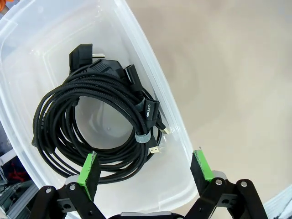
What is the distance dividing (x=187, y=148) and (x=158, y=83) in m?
0.077

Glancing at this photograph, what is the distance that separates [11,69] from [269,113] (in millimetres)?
485

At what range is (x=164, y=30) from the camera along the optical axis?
25.1cm

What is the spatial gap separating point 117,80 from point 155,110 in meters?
0.056

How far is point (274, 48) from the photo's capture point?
24.9cm

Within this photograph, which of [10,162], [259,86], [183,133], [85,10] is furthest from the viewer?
[10,162]

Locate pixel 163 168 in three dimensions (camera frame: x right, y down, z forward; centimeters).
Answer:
(3.4, 10.7, 30.2)

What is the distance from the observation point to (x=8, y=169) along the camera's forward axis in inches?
45.76

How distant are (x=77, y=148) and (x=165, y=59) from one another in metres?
0.195

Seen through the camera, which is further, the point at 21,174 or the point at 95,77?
the point at 21,174

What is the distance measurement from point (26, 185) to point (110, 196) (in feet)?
4.717

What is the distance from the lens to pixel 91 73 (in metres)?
0.186

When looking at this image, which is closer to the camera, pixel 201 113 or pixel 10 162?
pixel 201 113

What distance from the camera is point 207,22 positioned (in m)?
0.245

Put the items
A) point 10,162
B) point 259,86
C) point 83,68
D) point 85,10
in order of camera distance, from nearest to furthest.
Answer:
point 83,68 < point 85,10 < point 259,86 < point 10,162

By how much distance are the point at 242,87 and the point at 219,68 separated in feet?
0.193

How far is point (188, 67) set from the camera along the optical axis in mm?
263

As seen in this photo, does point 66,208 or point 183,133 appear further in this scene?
point 183,133

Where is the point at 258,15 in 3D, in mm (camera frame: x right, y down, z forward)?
(228, -197, 235)

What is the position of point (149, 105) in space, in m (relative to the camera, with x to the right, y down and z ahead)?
(0.004, -0.008, 0.177)

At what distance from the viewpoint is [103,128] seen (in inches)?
10.95

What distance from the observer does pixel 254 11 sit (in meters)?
0.235

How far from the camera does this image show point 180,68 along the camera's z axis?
26.4 cm
